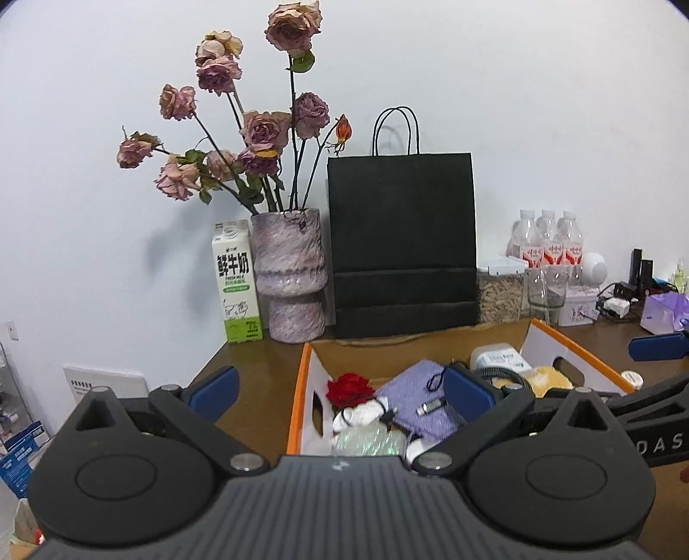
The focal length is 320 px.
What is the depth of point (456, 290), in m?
0.543
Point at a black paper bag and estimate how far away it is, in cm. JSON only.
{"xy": [403, 220], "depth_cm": 52.8}
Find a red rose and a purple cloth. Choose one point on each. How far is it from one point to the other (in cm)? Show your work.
Red rose: at (350, 390), depth ≈ 36.1 cm
Purple cloth: at (408, 391), depth ≈ 36.1 cm
Gap in the image plane ≈ 6.8 cm
Depth gap = 36.1 - 36.1 = 0.0 cm
Total distance = √(gap in the image plane² + depth gap²) = √(6.8² + 0.0²) = 6.8 cm
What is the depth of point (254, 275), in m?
0.591
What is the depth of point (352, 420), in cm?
32.4
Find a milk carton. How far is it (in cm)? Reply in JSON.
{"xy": [233, 263], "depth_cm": 57.2}
